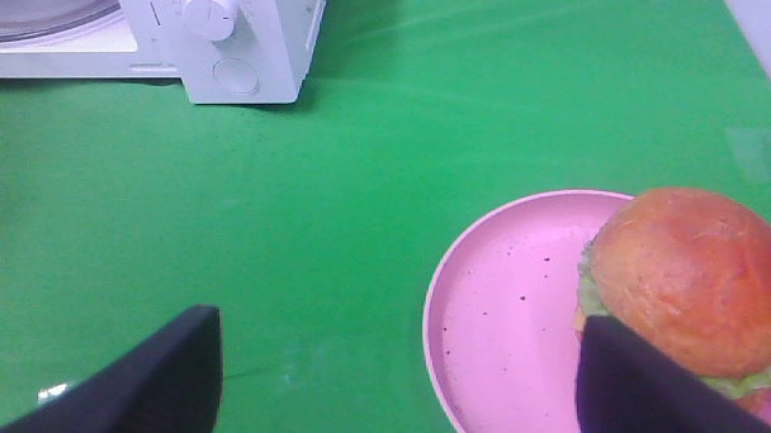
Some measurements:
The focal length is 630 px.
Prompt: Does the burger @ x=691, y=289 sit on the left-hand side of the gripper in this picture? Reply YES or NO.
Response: NO

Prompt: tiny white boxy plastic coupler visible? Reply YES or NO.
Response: NO

